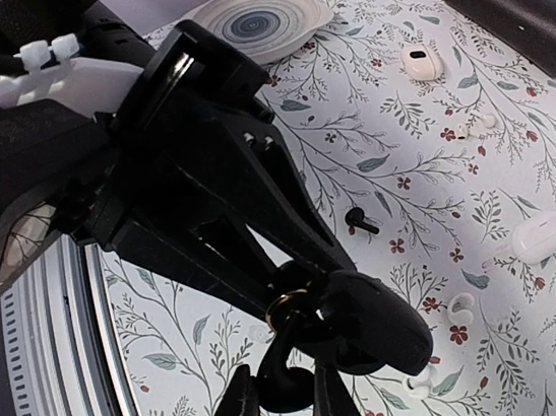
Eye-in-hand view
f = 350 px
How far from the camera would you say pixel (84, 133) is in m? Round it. The depth is 0.07 meters.
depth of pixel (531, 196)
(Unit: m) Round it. It's roughly 0.28 meters from the lens.
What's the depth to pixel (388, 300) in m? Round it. Around 0.09 meters.
